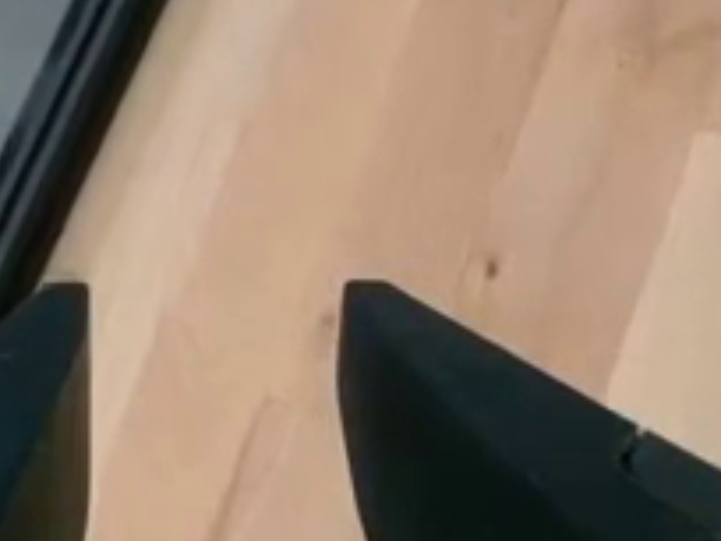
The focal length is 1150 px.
Q: How far from the camera would you say the spot at column 37, row 330 is?
A: 9.1cm
Q: Order the spot at column 72, row 157 and the spot at column 425, row 461 by distance to the camera: which is closest?
A: the spot at column 425, row 461
Q: From where this photo was taken, how far away is the spot at column 440, row 535?
A: 8.9cm
